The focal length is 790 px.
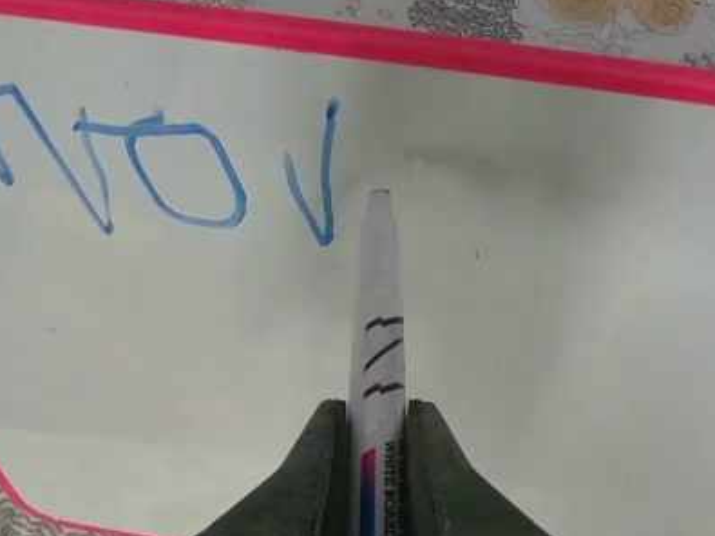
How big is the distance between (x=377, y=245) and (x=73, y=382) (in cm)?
17.8

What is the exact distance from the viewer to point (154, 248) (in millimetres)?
224

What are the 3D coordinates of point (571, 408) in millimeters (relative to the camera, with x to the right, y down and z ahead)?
(65, 42, 232)

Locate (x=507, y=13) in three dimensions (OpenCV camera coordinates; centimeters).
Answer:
(7.7, -13.0, 40.7)

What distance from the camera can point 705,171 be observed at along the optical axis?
0.164 meters

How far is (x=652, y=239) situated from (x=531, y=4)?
26.0 centimetres

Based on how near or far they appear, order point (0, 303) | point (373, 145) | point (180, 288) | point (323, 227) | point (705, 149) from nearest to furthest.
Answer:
point (705, 149) < point (373, 145) < point (323, 227) < point (180, 288) < point (0, 303)

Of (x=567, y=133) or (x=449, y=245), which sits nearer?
(x=567, y=133)

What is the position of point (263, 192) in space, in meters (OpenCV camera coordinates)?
(-0.024, -0.019, 0.200)

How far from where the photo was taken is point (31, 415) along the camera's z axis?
1.040ft

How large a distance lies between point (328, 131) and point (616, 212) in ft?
0.223

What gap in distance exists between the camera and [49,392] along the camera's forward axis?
11.85 inches

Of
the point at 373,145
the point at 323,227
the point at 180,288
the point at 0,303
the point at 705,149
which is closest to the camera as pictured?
the point at 705,149

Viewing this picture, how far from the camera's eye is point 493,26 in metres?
0.408

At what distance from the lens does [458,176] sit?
0.586ft

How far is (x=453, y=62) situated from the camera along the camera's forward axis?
0.525 ft

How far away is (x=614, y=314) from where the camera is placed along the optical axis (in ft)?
0.657

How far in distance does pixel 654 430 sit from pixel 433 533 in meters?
0.171

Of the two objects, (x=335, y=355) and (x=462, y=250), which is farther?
(x=335, y=355)

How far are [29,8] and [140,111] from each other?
3.1cm

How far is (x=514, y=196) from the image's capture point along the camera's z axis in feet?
0.587

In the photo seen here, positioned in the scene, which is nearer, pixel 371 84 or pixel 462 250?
pixel 371 84

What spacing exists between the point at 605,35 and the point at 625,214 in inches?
10.11
